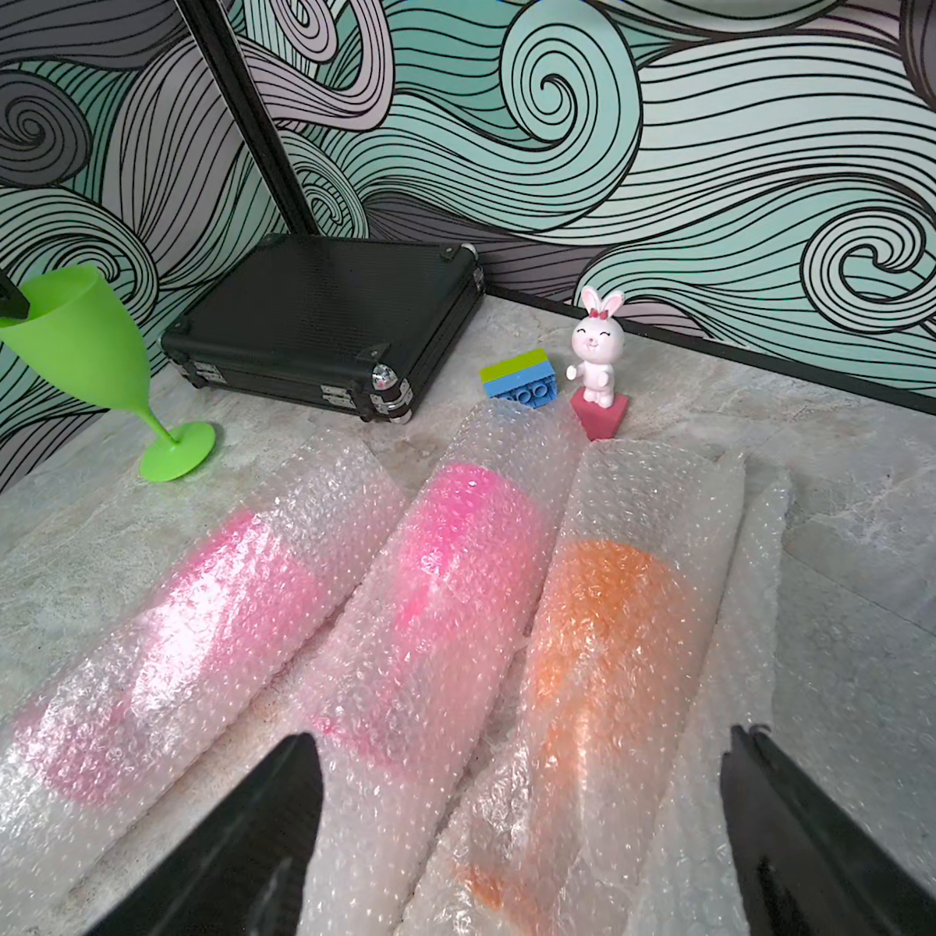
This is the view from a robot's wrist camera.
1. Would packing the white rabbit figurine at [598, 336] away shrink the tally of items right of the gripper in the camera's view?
yes
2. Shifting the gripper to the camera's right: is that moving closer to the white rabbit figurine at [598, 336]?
yes
